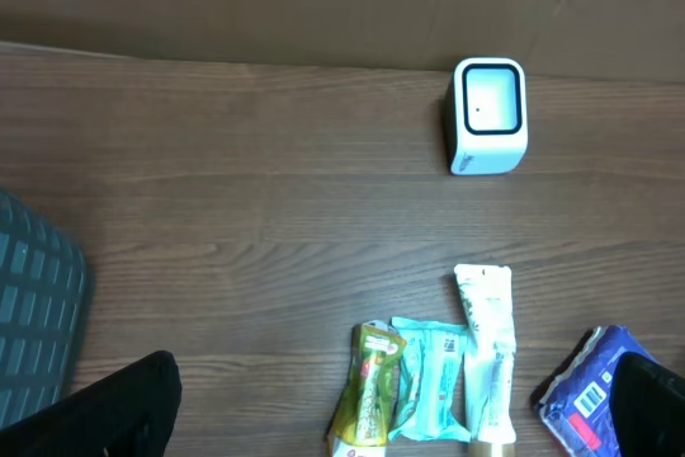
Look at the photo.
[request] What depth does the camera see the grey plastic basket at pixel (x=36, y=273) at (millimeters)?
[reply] Approx. 332 mm.
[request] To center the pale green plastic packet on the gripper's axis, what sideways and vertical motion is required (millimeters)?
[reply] 39 mm right and 277 mm down.
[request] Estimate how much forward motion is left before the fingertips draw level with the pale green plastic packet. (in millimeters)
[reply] Approx. 209 mm.
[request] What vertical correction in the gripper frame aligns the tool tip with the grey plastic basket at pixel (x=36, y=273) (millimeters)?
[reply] 106 mm down.
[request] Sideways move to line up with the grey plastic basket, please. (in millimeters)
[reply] 288 mm left.
